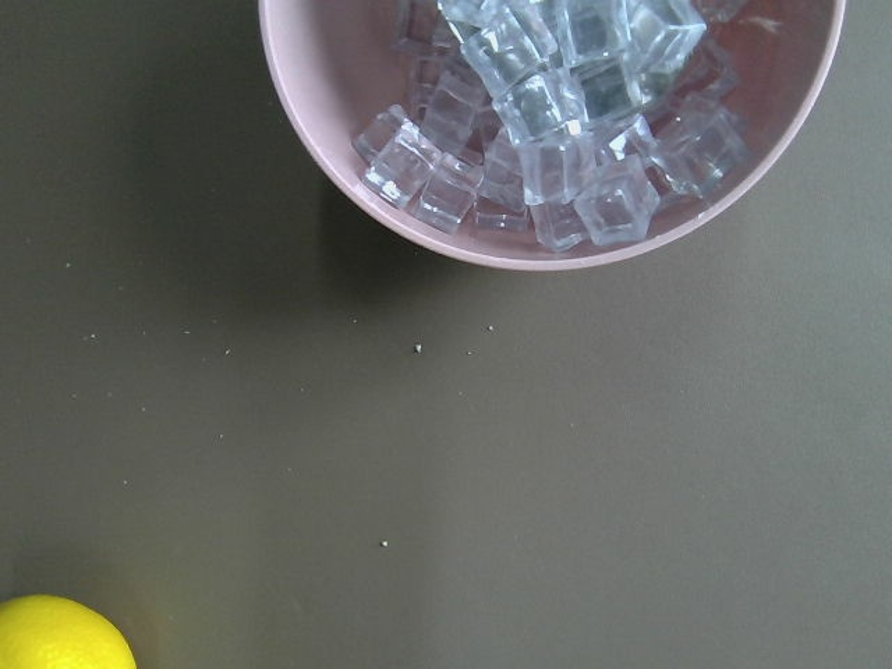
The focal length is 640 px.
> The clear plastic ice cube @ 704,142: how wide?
3.2 cm
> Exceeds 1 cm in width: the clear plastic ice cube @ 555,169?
yes
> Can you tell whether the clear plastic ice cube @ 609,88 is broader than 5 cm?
no
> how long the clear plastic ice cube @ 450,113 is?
2.8 cm
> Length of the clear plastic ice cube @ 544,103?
3.1 cm
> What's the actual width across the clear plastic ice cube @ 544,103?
2.2 cm
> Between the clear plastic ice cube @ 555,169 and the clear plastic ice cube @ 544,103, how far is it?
2.4 cm
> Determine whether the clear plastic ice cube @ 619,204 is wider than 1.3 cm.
yes
